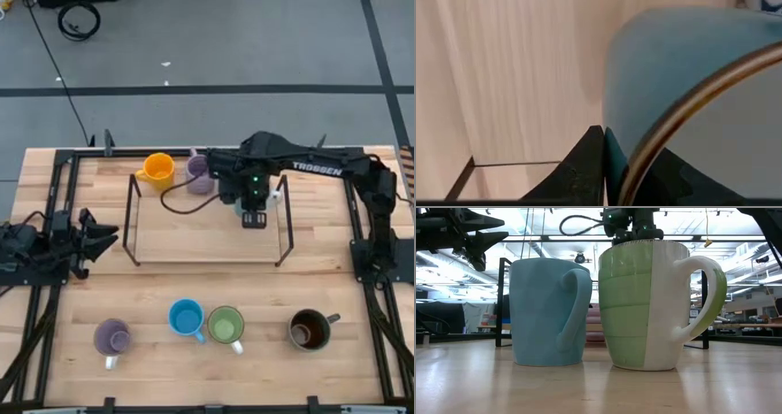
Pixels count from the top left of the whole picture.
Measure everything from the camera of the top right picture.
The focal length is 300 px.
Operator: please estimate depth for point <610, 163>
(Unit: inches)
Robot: 3.5 in.
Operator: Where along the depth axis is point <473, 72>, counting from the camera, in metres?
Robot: 0.229 m.
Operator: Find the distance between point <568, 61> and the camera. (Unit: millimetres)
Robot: 230 mm.
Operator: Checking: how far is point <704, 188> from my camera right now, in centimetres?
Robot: 6.4 cm.
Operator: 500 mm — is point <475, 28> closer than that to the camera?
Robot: Yes.
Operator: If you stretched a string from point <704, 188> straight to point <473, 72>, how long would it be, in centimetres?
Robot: 20.9 cm.
